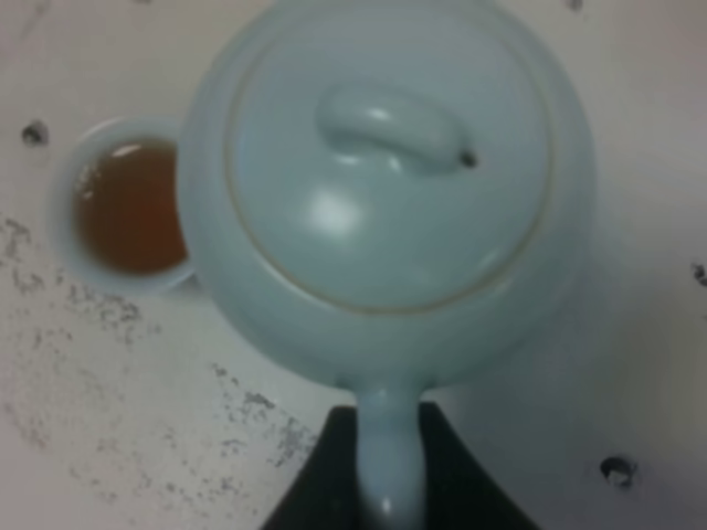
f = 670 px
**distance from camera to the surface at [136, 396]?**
0.235 metres

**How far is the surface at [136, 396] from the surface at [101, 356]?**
0.020 metres

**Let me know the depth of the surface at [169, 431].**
0.232 metres

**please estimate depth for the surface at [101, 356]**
0.238 metres

